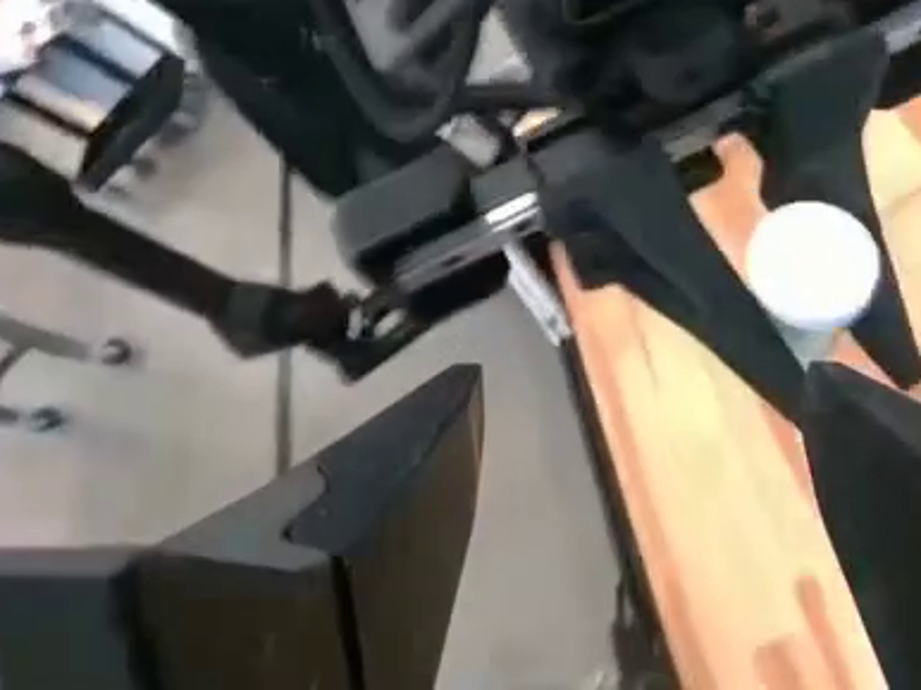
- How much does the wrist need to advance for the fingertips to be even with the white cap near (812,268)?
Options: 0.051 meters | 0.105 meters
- 0.051 meters
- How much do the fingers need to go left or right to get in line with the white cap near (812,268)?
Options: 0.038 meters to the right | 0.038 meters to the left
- 0.038 meters to the right
